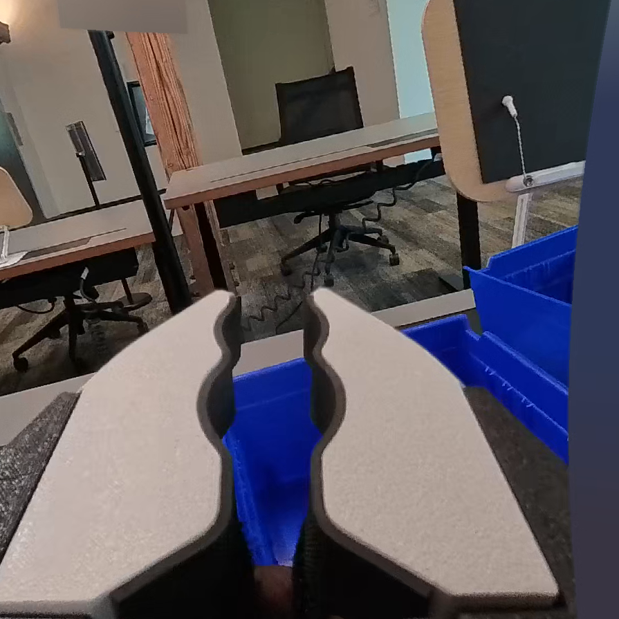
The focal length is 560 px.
| the spot at column 460, row 566 depth estimate | 7 centimetres |
| the spot at column 232, row 448 depth | 38 centimetres |
| the spot at column 69, row 575 distance to camera | 6 centimetres |
| the spot at column 362, row 393 distance from lens | 9 centimetres |
| the spot at column 37, row 443 depth | 8 centimetres |
